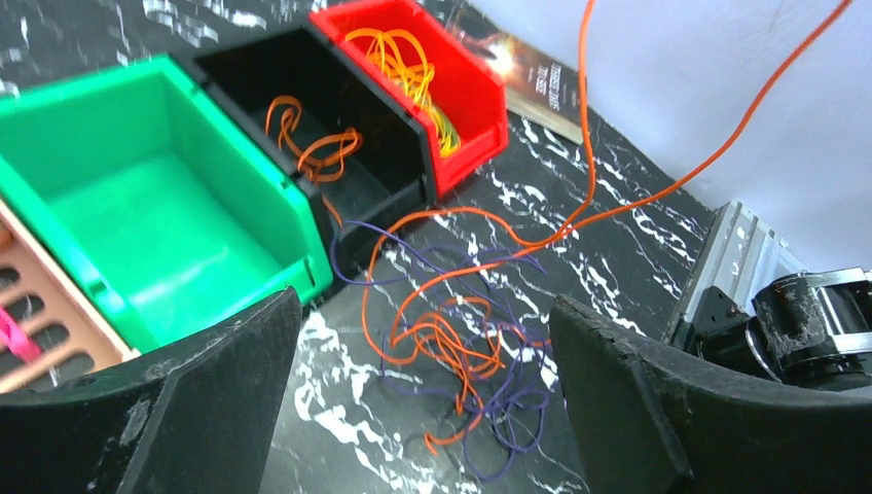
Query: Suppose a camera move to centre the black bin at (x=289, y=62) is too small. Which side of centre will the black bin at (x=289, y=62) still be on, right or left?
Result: left
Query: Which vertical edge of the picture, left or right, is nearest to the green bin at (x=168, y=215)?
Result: left
